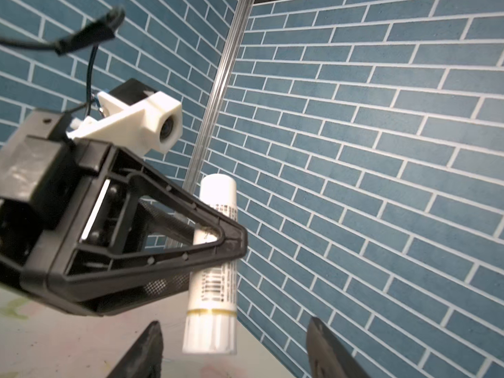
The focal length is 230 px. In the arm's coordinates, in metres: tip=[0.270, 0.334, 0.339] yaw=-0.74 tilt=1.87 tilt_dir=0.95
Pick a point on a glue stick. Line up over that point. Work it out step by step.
Glue stick: pixel (214, 285)
Going straight down, the gripper lands at: (217, 360)
Offset right in the picture ≈ -0.009 m
Offset up in the picture ≈ 0.019 m
Picture right, in the arm's axes = (cos(yaw), sin(yaw)) = (cos(-0.74), sin(-0.74)) = (0.738, -0.674)
Picture up, in the arm's axes = (-sin(yaw), cos(yaw)) = (0.674, 0.738)
Move = offset right × picture right + offset up × picture up = -0.009 × (0.738, -0.674) + 0.019 × (0.674, 0.738) = (0.006, 0.020) m
New position = tip + move = (0.270, 0.334) + (0.006, 0.020) = (0.276, 0.354) m
Distance to move = √(0.006² + 0.020²) = 0.021 m
Already lined up (within 0.02 m)? 0.021 ≥ 0.02, so no
